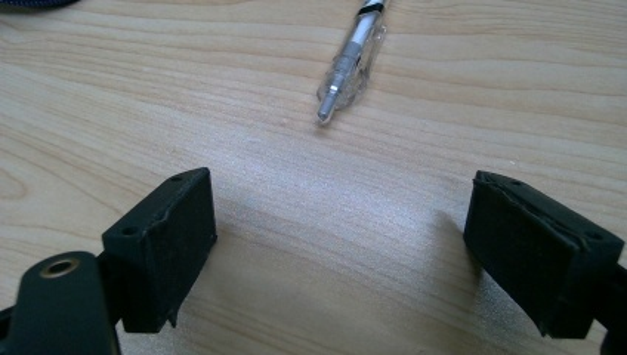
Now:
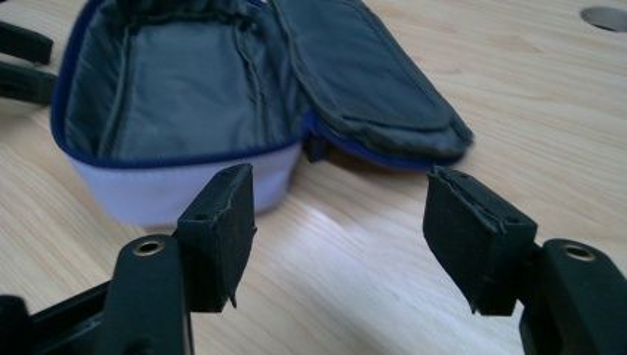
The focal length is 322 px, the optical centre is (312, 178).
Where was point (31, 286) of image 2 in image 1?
out of view
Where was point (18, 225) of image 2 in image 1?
out of view
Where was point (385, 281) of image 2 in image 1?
[27, 72]
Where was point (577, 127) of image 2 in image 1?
out of view
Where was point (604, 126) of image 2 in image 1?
out of view
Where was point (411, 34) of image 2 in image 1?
out of view
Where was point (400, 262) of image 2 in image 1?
[51, 53]
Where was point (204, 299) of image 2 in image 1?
on the gripper
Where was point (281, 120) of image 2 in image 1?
out of view
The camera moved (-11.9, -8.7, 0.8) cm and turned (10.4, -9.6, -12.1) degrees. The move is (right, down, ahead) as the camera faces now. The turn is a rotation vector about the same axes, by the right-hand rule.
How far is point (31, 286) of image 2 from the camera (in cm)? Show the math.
Match in image 1: out of view, so can't triangulate
Depth ≈ 15.1 cm
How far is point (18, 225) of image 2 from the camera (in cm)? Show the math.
Match in image 1: out of view, so can't triangulate
Depth ≈ 17.1 cm
